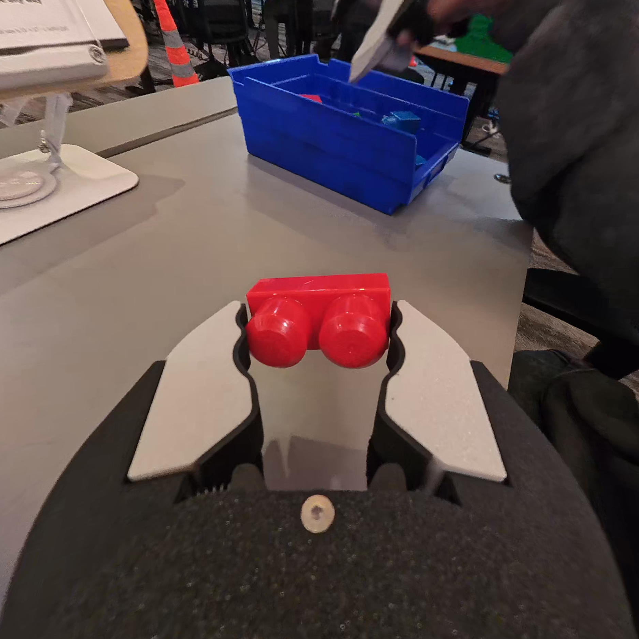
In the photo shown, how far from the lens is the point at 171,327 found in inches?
9.58

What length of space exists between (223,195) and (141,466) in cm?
38.3

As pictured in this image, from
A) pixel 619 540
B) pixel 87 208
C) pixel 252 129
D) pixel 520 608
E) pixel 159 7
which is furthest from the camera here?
pixel 159 7

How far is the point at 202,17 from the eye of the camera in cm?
212.1

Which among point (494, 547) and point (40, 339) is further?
point (40, 339)

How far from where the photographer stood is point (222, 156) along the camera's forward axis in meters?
0.440

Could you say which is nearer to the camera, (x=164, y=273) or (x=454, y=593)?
(x=454, y=593)

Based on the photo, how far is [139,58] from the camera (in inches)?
11.72

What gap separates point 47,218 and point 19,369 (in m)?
0.193

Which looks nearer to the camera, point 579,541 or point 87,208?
point 579,541

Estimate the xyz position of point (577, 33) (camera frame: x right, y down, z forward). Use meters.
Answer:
(0.234, -0.259, 0.249)

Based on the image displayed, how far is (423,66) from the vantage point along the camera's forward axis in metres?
3.414

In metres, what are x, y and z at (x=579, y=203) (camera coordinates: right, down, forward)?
(0.276, -0.123, 0.291)

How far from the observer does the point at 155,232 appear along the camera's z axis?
0.316 meters

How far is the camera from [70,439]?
7.22 inches

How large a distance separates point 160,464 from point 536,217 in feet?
1.474

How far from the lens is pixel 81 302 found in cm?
25.0

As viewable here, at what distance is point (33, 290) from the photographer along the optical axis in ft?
0.830

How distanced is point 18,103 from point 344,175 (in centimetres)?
228.3

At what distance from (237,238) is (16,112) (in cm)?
227.6

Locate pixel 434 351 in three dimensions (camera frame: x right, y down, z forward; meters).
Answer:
(0.039, 0.011, 0.092)

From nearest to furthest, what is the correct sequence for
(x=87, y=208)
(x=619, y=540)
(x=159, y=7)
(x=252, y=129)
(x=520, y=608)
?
(x=520, y=608) → (x=619, y=540) → (x=87, y=208) → (x=252, y=129) → (x=159, y=7)

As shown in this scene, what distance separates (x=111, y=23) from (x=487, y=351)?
48.3cm
